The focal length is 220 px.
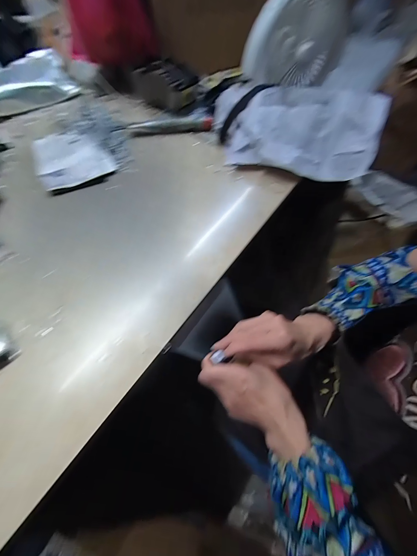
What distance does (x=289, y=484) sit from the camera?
237 millimetres

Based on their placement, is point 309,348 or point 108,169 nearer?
point 309,348

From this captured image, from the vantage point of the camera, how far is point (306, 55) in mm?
530

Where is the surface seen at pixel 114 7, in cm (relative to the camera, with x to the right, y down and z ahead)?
(-21.8, -63.2, 52.2)

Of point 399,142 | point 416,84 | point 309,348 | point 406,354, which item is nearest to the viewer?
point 406,354

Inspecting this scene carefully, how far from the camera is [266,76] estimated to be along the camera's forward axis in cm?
66.2

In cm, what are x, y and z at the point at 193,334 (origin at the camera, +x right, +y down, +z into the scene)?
(-2.5, 9.3, 36.9)

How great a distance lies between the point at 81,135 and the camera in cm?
50.3

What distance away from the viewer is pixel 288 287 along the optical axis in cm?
96.5

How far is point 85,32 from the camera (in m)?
0.570

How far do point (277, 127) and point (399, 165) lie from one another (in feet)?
2.569

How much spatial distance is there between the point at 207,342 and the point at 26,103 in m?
0.755

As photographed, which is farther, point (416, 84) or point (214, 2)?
point (416, 84)

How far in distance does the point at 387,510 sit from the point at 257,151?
0.570m

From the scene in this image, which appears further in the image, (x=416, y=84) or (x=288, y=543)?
(x=416, y=84)

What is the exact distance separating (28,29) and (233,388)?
115.8 centimetres

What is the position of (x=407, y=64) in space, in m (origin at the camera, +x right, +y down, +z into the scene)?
(0.680, -0.732, 0.766)

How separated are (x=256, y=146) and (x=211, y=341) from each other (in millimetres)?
419

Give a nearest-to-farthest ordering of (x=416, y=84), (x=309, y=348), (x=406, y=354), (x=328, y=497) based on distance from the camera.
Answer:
(x=328, y=497)
(x=406, y=354)
(x=309, y=348)
(x=416, y=84)

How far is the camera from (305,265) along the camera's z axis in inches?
35.86

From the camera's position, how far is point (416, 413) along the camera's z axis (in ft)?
0.688

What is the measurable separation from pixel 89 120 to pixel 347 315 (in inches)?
25.37

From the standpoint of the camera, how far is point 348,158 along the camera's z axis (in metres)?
0.443
